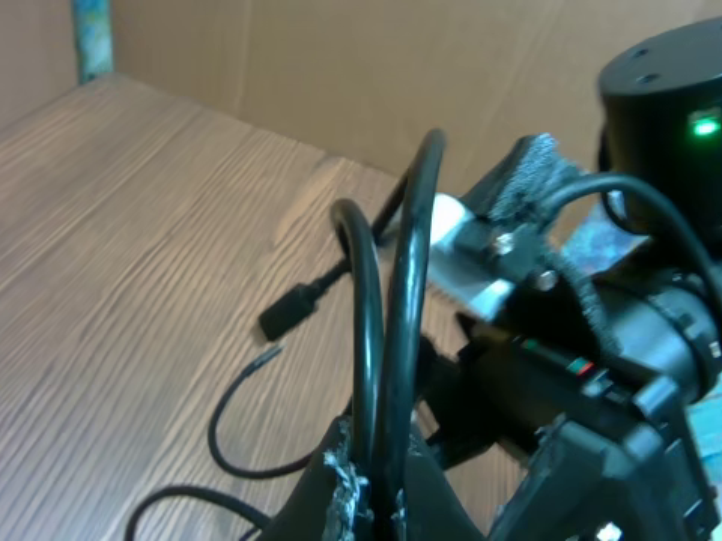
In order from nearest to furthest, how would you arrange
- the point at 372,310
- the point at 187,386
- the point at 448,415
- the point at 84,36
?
1. the point at 372,310
2. the point at 448,415
3. the point at 187,386
4. the point at 84,36

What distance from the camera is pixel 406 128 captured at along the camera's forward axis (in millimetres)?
750

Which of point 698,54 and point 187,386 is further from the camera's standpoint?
point 187,386

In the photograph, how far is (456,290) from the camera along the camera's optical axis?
5.65 inches

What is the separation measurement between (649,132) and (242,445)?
0.404 meters

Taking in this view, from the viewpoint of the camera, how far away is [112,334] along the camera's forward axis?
48.5 centimetres

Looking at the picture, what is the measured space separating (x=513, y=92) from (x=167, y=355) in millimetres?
556

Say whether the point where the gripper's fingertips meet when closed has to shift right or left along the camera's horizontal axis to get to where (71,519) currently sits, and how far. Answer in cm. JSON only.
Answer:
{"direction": "left", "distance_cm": 21.9}

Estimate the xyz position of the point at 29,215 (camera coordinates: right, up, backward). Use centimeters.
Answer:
(-36.9, 6.1, -55.9)

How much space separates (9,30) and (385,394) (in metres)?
0.742

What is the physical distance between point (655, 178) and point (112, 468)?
1.414ft

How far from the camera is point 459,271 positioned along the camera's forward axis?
141mm

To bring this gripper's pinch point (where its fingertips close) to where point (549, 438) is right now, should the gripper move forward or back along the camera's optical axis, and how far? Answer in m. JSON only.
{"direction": "forward", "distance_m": 0.037}

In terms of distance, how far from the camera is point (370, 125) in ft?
2.498

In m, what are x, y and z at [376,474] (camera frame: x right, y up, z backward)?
(0.003, -0.033, -0.079)

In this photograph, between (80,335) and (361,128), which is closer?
(80,335)

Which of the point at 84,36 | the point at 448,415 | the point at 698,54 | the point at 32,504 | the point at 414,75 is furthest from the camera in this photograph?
the point at 84,36

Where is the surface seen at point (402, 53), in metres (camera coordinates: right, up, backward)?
(0.059, 0.303, -0.679)

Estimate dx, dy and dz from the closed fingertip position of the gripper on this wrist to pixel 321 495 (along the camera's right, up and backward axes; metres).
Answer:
(-0.009, 0.004, 0.031)

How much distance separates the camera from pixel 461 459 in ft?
0.702

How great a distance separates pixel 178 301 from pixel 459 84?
1.553 ft

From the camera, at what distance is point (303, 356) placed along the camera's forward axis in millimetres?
522

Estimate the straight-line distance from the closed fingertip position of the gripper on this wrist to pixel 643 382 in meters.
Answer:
0.084

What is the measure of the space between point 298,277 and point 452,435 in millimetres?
410

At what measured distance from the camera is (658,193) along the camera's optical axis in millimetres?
159

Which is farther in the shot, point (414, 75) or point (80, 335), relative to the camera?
point (414, 75)

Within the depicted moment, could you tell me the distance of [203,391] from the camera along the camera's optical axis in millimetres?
468
